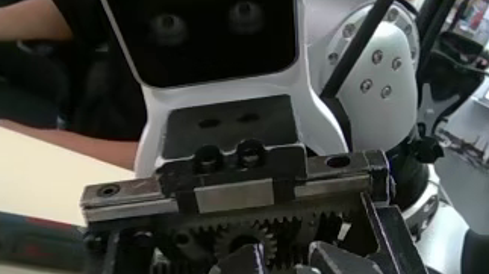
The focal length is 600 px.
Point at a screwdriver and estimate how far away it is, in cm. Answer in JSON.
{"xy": [5, 238], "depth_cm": 42.9}
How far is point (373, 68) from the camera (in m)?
0.228
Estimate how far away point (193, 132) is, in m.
0.144
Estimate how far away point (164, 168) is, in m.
0.136
